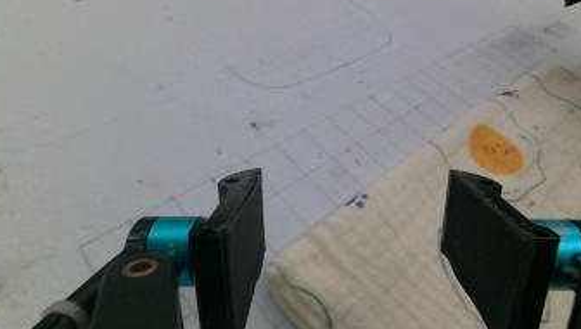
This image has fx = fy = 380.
Tell me if the surface at 474,56 is farther away than the surface at 313,115.
Yes.
Estimate depth: the surface at 113,135. Roughly is fine.
7 inches.
the surface at 490,116 or the surface at 272,215 nearer to camera
The surface at 272,215.
